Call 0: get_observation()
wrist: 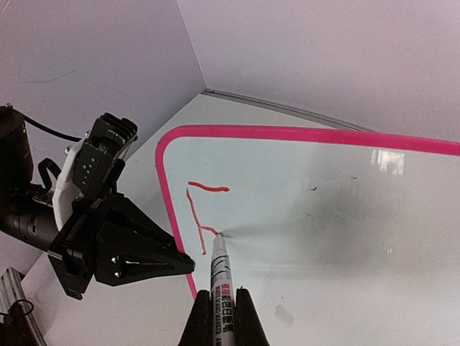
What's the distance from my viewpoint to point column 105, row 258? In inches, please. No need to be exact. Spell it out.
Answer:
seven inches
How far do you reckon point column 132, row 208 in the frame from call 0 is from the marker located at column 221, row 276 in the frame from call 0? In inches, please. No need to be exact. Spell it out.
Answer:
five inches
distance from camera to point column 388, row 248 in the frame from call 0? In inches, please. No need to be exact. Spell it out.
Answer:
five inches
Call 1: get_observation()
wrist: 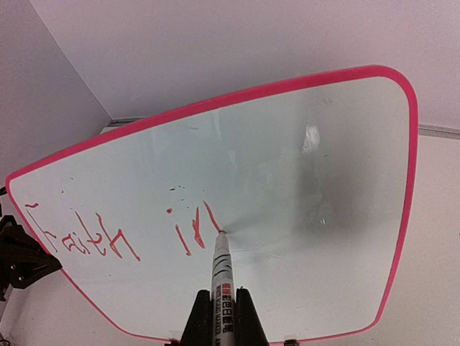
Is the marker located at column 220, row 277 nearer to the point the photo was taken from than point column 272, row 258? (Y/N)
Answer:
Y
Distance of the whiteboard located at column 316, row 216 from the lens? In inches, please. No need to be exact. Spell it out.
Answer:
six inches
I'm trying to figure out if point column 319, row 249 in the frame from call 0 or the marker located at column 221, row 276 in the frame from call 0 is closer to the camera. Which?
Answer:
the marker located at column 221, row 276 in the frame from call 0
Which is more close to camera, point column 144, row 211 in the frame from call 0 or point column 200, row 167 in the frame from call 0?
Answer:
point column 200, row 167 in the frame from call 0
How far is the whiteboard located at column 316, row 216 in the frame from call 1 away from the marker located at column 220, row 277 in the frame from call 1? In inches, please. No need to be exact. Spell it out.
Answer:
three inches
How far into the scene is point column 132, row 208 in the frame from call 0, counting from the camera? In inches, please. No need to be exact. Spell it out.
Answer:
eight inches
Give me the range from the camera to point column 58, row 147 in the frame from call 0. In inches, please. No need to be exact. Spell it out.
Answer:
eighteen inches
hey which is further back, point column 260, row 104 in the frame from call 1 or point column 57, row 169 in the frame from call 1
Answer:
point column 57, row 169 in the frame from call 1
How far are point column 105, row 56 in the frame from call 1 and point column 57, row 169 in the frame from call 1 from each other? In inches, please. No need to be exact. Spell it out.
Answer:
twenty inches
